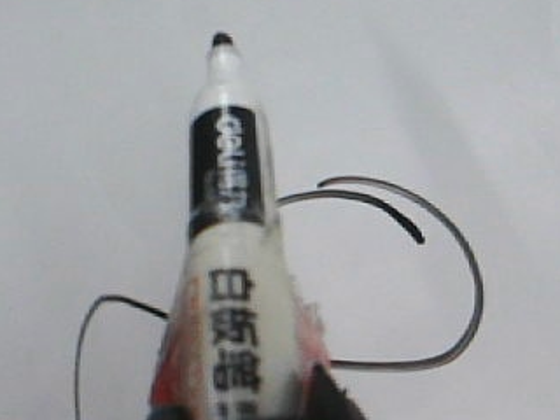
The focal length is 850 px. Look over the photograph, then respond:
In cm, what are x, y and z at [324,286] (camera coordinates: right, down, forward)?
(1.4, 2.4, 26.5)

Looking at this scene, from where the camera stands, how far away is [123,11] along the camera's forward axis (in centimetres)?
31.1

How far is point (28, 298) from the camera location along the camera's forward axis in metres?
0.315

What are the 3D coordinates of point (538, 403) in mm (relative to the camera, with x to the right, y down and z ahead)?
(71, 54, 239)

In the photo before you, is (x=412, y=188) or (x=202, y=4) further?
(x=202, y=4)

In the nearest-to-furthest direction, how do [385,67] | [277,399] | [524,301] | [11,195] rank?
1. [277,399]
2. [524,301]
3. [385,67]
4. [11,195]

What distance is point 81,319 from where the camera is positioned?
305 millimetres

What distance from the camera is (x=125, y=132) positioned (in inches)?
11.93

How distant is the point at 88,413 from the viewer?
0.994 ft

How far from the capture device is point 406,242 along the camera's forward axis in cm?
26.0

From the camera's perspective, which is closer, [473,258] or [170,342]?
[170,342]

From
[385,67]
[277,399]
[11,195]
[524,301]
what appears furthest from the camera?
[11,195]

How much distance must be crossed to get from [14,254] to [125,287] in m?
0.051

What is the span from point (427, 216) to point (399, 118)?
33 millimetres

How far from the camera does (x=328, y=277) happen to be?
0.265m

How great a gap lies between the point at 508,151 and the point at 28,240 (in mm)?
174

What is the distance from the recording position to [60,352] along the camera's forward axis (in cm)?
30.9

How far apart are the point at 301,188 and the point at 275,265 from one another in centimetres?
15.0

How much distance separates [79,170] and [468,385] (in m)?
0.156

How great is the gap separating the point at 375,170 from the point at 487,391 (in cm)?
7.4

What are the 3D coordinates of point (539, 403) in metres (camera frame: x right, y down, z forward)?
(0.072, 0.054, 0.239)

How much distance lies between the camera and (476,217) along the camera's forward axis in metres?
0.255

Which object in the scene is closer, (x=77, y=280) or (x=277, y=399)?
(x=277, y=399)
